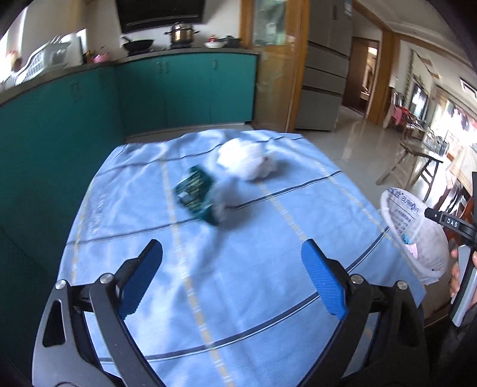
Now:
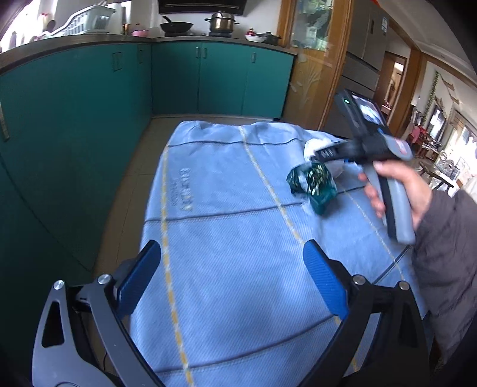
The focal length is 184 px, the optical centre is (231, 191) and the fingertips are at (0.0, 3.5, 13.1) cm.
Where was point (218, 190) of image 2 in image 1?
[122, 213]
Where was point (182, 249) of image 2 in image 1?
[85, 266]
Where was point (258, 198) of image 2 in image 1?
[155, 217]
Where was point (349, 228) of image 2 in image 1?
[259, 241]
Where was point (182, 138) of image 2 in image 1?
[108, 166]
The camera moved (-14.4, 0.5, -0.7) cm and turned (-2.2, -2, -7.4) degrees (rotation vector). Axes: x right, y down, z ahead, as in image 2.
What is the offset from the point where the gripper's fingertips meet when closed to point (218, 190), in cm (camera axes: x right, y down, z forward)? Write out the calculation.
Same point in image 1: (122, 213)
Lens distortion: too large to triangulate
Estimated depth ≈ 26.0 cm
Right of the camera = (x − centre x) × depth / focal length = (218 − 231) × 26.0 / 184 = -1.8 cm
Down from the camera = (y − centre y) × depth / focal length = (190 − 191) × 26.0 / 184 = -0.1 cm
Offset = (right, down, depth) − fingertips = (-1.8, -0.1, 26.0) − (0.0, 3.5, 13.1) = (-1.8, -3.6, 12.9) cm
Between the fingers? no
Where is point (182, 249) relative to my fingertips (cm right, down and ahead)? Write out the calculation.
Same point in image 1: (85, 266)
Lens distortion: too large to triangulate
Estimated depth ≈ 18.6 cm
Right of the camera ≈ -5.2 cm
Down from the camera ≈ 6.3 cm
Offset = (right, down, depth) − fingertips = (-5.2, 6.3, 18.6) − (0.0, 3.5, 13.1) = (-5.2, 2.8, 5.5) cm
Between the fingers? no
